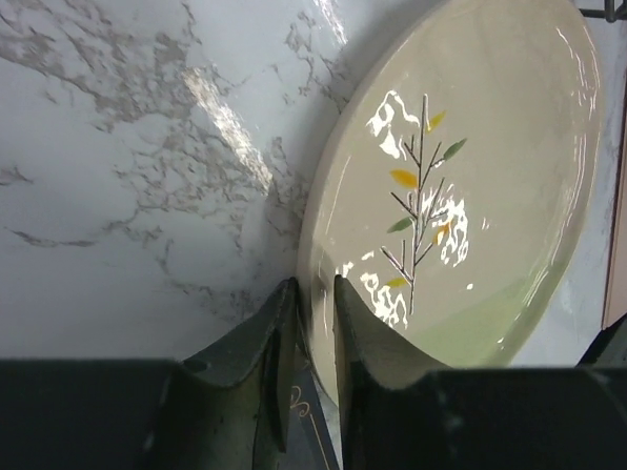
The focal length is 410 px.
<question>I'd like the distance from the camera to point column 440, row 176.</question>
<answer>17.1 centimetres</answer>
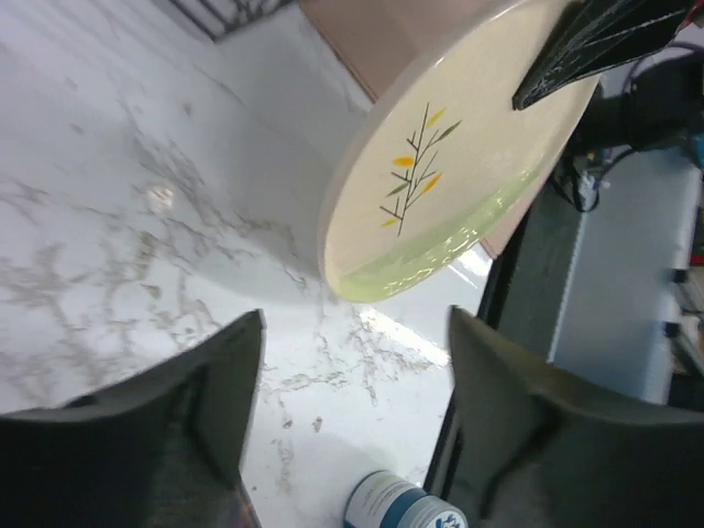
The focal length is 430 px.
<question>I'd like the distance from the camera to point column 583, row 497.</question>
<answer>6.2 centimetres</answer>
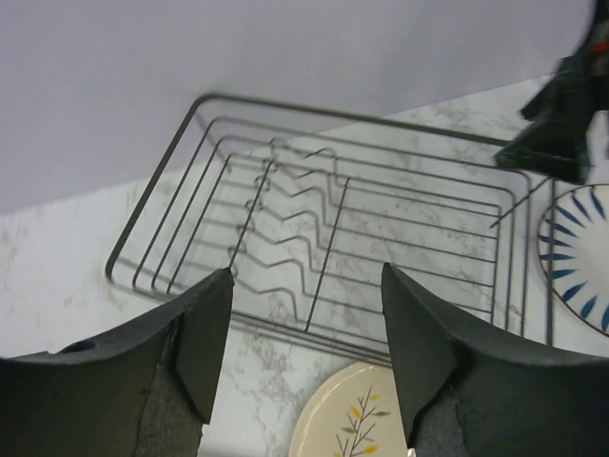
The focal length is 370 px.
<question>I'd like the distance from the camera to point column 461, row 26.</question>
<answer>45.5 centimetres</answer>
